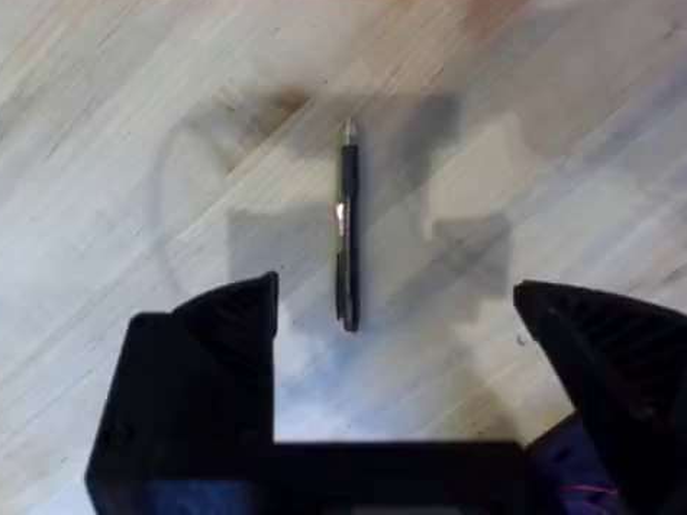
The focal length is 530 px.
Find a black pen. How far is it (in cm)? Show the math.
Position in the image: (347, 202)
Edges: (347, 121), (347, 330)
Size in the image = 330 - 121 = 209 px
True size ≈ 14.2 cm
Distance = focal length × true size / size in the image = 530 × 14.2 / 209 = 36.0 cm
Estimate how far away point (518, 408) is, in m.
0.38
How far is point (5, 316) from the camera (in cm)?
39.0
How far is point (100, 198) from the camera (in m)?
0.37
